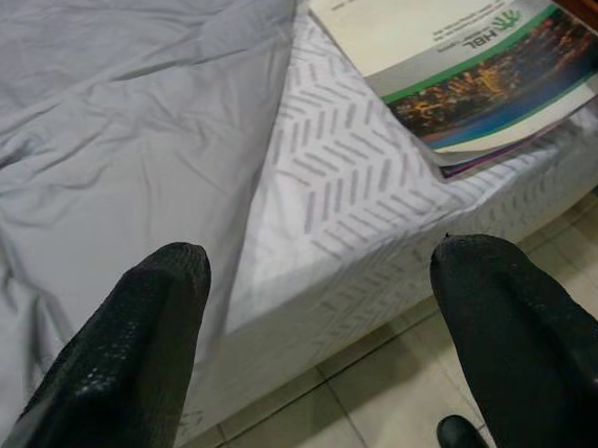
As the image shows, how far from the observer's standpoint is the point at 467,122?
0.41m

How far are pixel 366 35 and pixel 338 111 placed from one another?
0.12 meters

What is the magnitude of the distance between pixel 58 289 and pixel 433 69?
39.4 centimetres

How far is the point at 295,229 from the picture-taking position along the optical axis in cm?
34.8

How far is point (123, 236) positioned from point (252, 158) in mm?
117

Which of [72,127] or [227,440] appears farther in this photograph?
[227,440]

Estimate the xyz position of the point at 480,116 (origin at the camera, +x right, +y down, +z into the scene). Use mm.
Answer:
(176, -104, 412)

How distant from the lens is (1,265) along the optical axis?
277mm

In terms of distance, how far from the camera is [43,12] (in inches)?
17.95

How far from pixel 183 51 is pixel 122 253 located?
0.687ft

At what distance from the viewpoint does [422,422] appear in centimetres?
71.1

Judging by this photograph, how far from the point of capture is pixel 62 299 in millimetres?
274

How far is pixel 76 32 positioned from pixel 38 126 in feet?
0.52

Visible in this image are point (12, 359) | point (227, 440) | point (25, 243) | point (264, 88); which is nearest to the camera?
point (12, 359)

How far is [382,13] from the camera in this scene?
47.7 cm

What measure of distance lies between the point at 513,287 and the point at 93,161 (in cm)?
32.5

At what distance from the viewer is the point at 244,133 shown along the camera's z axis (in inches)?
13.79

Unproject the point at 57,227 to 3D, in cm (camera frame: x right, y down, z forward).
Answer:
(-17.3, 0.3, 29.9)

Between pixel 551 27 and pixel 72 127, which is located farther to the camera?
pixel 551 27

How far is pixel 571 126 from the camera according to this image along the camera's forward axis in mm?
427

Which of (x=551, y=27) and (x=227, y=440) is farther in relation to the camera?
(x=227, y=440)

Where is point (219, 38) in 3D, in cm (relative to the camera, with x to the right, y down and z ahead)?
(-7.8, -18.2, 41.0)

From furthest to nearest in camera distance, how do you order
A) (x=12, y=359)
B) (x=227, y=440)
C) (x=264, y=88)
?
1. (x=227, y=440)
2. (x=264, y=88)
3. (x=12, y=359)
